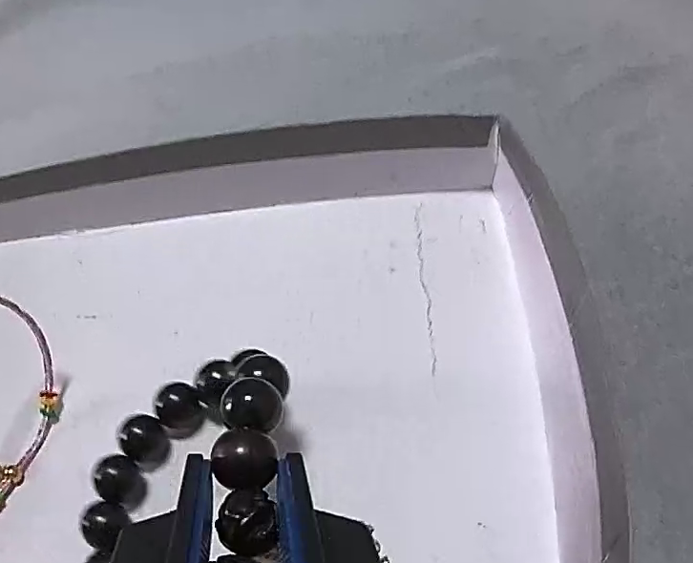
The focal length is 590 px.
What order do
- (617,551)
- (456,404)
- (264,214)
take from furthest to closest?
(264,214) > (456,404) > (617,551)

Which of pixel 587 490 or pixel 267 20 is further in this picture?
pixel 267 20

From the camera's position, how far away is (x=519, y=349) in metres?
0.18

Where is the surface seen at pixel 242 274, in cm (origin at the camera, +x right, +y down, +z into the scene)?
(-3.9, -0.3, 21.9)

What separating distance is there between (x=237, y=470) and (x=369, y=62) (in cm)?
29.7

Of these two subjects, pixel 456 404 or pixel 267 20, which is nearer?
pixel 456 404

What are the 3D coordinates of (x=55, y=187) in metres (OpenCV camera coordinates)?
(-0.128, -0.045, 0.238)

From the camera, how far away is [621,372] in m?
0.17

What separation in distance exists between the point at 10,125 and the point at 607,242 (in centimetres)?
39.2

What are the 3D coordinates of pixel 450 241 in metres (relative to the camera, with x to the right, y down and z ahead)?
(0.039, -0.015, 0.216)

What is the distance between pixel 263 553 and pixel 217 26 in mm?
432

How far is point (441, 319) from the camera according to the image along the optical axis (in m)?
0.19

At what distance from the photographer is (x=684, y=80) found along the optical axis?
1.026 feet

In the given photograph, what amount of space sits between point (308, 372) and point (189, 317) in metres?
0.05

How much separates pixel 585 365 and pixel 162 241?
17.3 cm

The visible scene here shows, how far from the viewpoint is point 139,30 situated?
0.47 metres

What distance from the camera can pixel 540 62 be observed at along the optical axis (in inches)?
13.16

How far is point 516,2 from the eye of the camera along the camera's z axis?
41.1 cm

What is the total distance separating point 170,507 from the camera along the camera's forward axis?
0.504 feet

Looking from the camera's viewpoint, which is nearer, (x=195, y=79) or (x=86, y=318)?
(x=86, y=318)

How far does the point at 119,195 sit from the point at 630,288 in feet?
0.69

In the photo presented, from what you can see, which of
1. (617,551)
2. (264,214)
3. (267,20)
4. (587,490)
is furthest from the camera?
(267,20)

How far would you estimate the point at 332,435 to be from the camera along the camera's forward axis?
167mm
